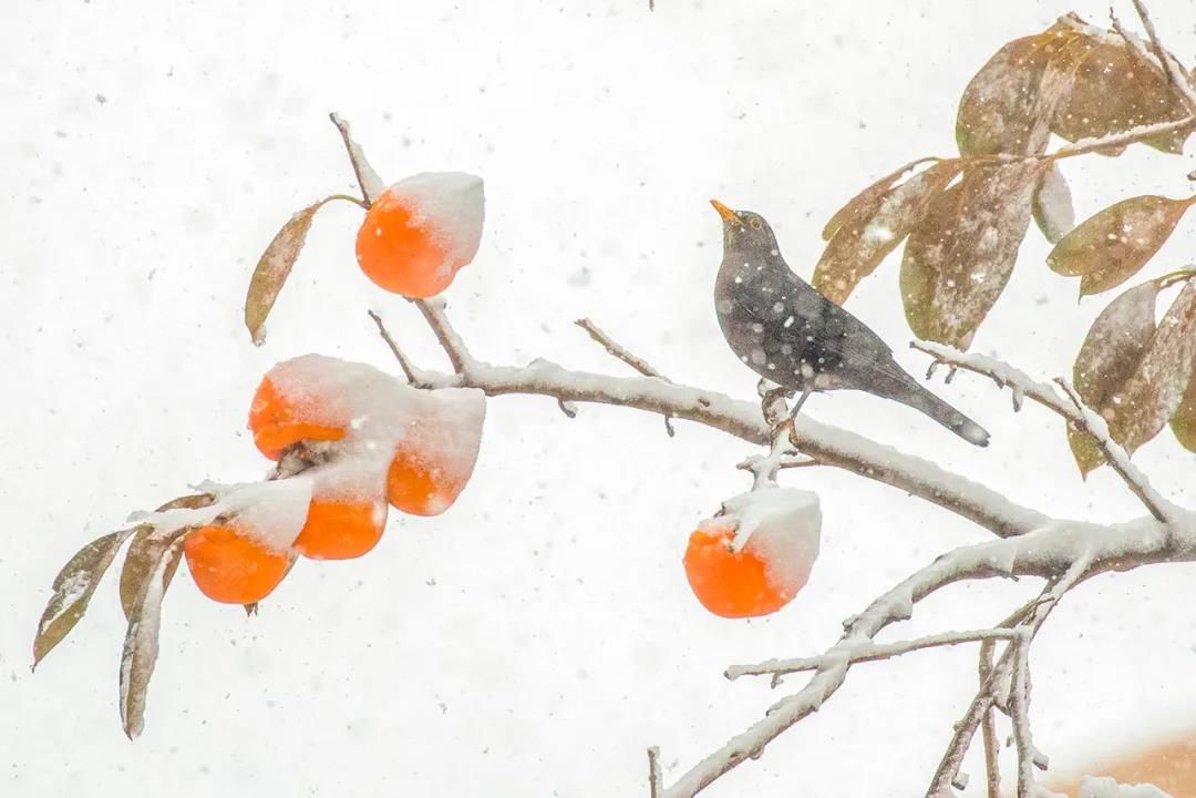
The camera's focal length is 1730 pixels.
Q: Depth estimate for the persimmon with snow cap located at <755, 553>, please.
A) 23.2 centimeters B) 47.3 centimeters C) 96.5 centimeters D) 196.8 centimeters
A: C) 96.5 centimeters
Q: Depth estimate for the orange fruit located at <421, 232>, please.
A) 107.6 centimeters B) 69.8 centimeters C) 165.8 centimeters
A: A) 107.6 centimeters
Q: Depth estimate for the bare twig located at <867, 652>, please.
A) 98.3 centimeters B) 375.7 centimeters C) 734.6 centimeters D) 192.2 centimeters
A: A) 98.3 centimeters
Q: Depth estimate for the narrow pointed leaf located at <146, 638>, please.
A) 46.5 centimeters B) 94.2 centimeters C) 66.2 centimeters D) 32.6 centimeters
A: B) 94.2 centimeters
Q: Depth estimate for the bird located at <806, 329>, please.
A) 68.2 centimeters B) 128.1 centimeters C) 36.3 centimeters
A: B) 128.1 centimeters
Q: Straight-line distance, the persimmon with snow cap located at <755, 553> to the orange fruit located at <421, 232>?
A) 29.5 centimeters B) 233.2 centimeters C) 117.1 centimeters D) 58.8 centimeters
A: A) 29.5 centimeters
